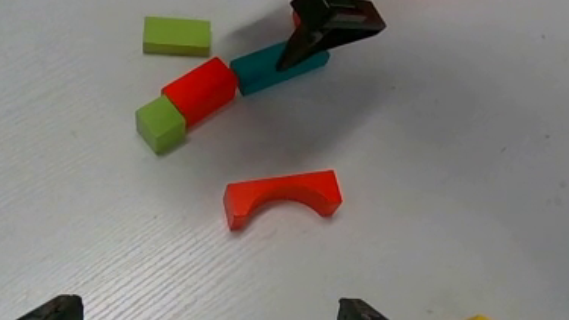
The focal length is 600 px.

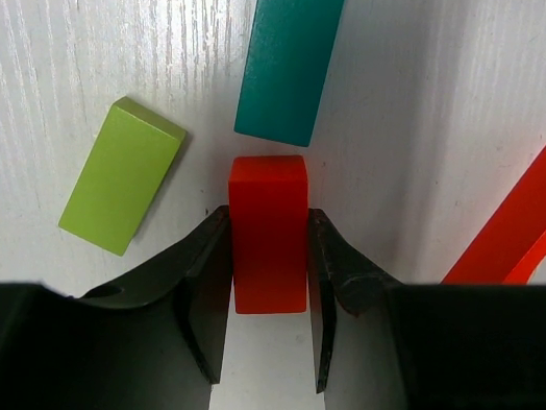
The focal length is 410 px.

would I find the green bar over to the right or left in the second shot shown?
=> left
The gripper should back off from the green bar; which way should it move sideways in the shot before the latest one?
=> right
